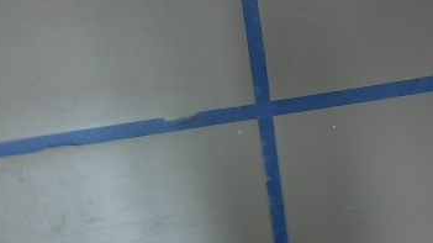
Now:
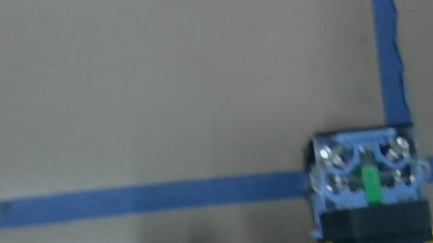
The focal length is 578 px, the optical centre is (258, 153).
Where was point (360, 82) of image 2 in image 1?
out of view
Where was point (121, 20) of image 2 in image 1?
out of view
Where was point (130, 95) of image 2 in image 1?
out of view
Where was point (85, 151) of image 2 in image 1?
out of view
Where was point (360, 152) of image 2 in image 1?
out of view
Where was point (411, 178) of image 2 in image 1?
out of view
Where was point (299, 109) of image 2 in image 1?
out of view
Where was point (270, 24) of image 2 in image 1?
out of view
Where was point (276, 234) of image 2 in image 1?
out of view
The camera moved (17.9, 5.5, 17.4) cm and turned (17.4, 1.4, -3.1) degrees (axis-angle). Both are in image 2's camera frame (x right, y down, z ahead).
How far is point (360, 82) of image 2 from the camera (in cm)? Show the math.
Same point in image 1: out of view, so can't triangulate
Depth ≈ 21.1 cm
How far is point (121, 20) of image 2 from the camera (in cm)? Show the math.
Same point in image 1: out of view, so can't triangulate
Depth ≈ 20.8 cm
